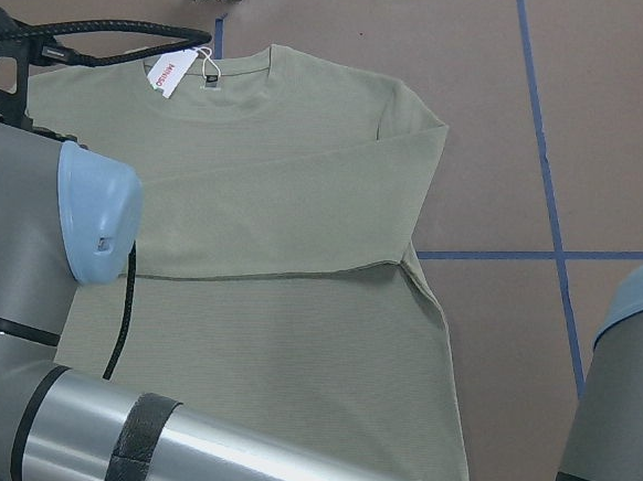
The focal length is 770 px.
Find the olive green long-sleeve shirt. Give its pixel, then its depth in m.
(280, 269), 0.888 m
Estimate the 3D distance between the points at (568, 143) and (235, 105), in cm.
41.5
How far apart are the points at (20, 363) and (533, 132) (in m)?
0.780
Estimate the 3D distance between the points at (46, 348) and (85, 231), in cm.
7.3
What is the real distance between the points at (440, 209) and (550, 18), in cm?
33.9
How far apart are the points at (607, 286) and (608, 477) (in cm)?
57.0
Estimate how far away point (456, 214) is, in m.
0.927
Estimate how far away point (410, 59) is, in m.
1.003
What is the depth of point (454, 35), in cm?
102.1
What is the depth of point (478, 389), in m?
0.849
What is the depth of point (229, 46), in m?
1.010
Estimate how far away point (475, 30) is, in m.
1.023
